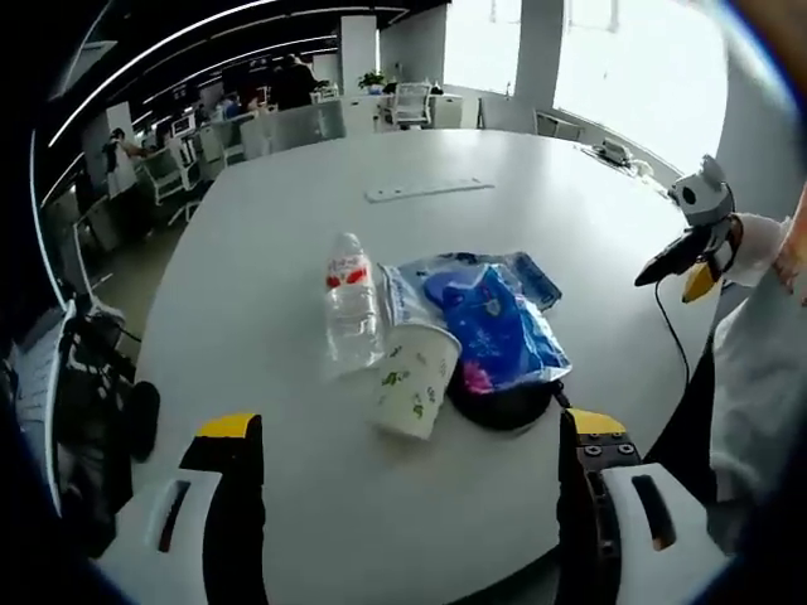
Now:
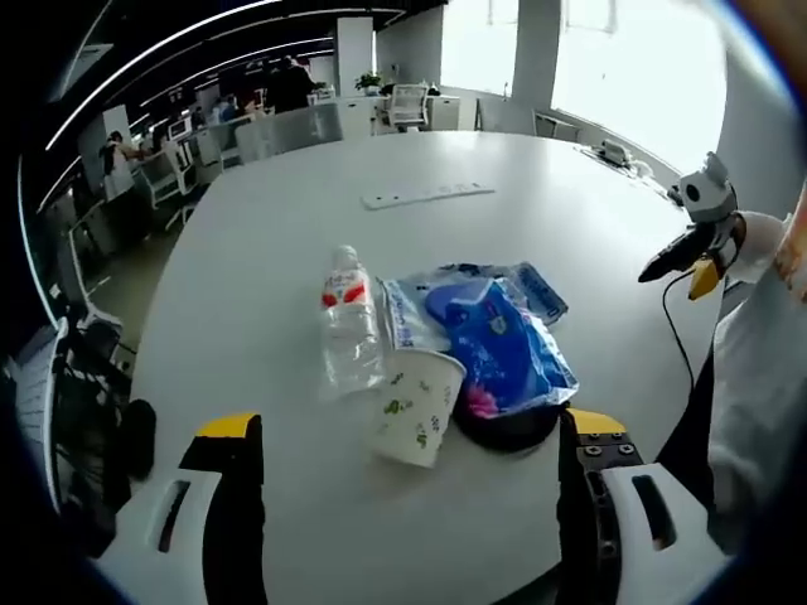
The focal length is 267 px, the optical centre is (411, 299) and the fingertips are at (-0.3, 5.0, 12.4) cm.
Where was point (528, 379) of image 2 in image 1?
[521, 357]
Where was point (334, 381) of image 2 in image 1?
[336, 359]
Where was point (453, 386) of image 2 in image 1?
[448, 359]
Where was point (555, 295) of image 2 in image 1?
[549, 282]
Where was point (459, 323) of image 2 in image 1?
[455, 305]
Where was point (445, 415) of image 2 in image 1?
[441, 387]
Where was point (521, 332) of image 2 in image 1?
[515, 313]
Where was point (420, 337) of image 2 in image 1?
[418, 318]
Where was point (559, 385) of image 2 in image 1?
[551, 364]
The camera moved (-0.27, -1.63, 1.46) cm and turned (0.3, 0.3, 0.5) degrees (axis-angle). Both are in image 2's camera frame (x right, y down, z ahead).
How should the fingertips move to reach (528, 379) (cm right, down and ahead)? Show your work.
In image 1: (521, 357)
Lens distortion: too large to triangulate
Depth: about 20.3 cm
Right of the camera: about 9.9 cm
Down from the camera: about 6.8 cm
Offset = (right, down, depth) - fingertips = (9.9, 6.8, 20.3) - (-0.3, 5.0, 12.4) = (10.2, 1.8, 7.9) cm
Between the fingers? no
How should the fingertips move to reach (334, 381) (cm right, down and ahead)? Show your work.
In image 1: (336, 359)
Lens distortion: too large to triangulate
Depth: about 23.5 cm
Right of the camera: about -7.2 cm
Down from the camera: about 7.7 cm
Offset = (right, down, depth) - fingertips = (-7.2, 7.7, 23.5) - (-0.3, 5.0, 12.4) = (-6.9, 2.7, 11.1) cm
Between the fingers? no
